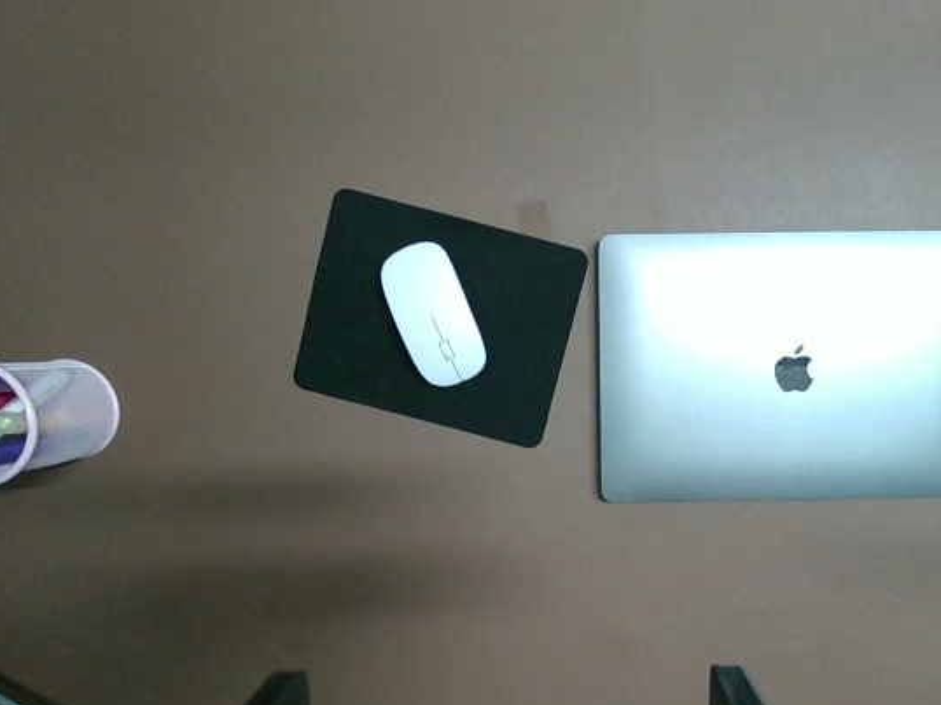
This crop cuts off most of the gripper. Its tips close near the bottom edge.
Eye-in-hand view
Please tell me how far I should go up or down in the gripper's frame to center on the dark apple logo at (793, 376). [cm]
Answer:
Up by 6.9 cm
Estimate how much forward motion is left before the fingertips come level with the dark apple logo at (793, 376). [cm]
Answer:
Roughly 37.9 cm
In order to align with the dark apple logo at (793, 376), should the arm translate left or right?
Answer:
Right
